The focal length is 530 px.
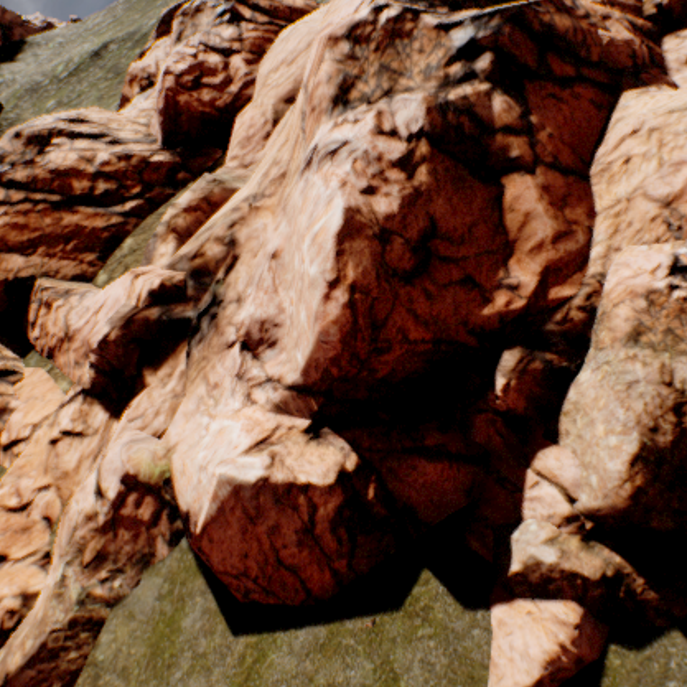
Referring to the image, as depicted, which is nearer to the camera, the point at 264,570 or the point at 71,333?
the point at 264,570

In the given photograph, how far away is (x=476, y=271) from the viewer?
11537 millimetres

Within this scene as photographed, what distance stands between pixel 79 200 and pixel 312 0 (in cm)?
2146

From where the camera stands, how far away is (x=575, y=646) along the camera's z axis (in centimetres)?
886

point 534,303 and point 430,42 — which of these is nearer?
point 534,303

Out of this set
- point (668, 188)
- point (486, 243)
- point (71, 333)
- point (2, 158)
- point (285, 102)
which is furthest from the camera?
point (2, 158)

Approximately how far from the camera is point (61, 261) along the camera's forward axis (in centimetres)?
2876

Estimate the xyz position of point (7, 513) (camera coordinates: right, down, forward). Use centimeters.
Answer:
(-1142, 570, 1874)

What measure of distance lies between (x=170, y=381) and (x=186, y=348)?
1250 mm

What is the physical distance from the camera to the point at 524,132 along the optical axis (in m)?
11.8

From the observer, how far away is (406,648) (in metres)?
10.6

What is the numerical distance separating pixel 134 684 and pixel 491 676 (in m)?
8.93

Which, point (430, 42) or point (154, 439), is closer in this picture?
point (430, 42)

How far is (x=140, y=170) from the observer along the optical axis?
30.0 meters

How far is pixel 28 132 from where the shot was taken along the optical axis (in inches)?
1268

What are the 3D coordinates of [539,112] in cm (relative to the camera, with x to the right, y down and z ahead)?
(467, -551, 1205)

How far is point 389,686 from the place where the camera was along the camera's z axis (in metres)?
10.4

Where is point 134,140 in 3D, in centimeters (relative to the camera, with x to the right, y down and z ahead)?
(-1292, -1265, 3222)

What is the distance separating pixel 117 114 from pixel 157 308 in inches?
1029

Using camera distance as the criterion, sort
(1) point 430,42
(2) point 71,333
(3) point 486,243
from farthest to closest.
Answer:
(2) point 71,333 > (1) point 430,42 > (3) point 486,243

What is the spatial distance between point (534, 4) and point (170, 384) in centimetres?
1585

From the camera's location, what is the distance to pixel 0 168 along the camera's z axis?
32.0 metres

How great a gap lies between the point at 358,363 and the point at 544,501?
177 inches
